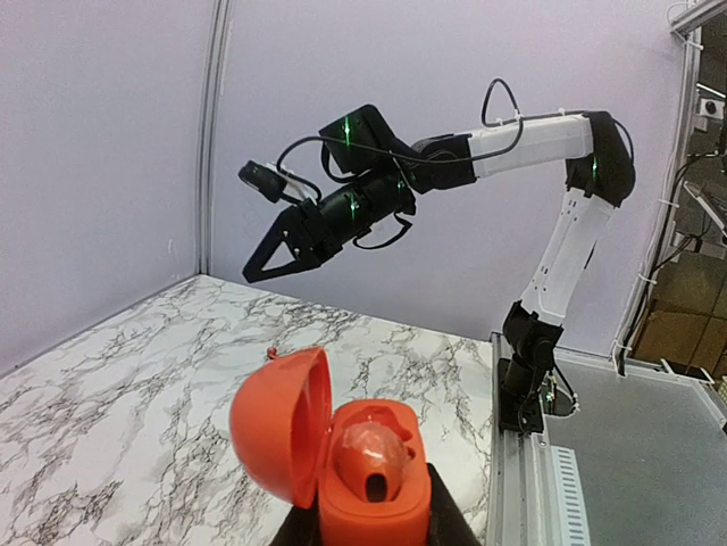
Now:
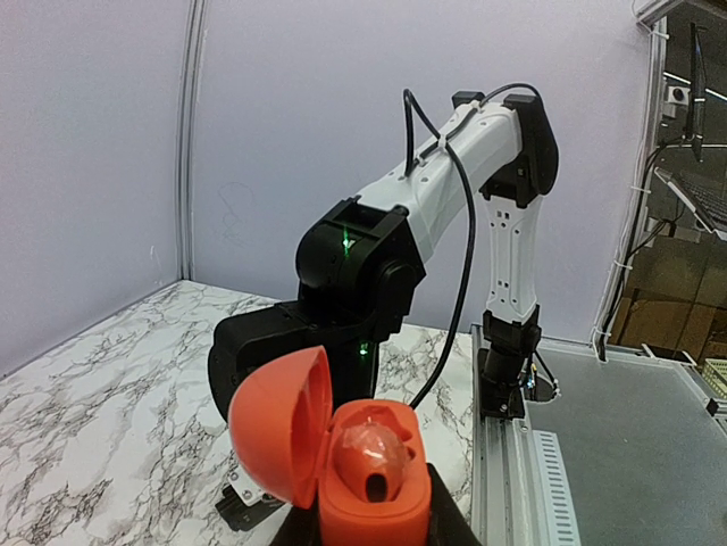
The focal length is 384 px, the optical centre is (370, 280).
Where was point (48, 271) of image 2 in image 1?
[63, 262]
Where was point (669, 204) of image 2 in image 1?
[697, 219]
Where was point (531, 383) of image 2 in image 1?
[550, 397]
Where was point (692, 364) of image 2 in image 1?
[709, 382]
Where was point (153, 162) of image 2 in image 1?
[174, 154]
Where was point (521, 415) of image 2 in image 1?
[540, 430]
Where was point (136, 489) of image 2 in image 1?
[147, 493]
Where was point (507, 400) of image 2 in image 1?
[526, 414]
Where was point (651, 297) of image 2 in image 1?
[669, 308]
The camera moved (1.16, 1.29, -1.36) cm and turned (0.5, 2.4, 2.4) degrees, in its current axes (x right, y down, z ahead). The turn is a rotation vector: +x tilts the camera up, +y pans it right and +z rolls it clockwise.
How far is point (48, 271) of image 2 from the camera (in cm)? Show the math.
Same point in image 1: (63, 262)
Lens distortion: too large to triangulate
Depth by eye ≈ 52.1 cm
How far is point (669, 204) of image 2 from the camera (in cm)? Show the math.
Same point in image 1: (697, 219)
Lens distortion: too large to triangulate
Depth by eye ≈ 61.0 cm
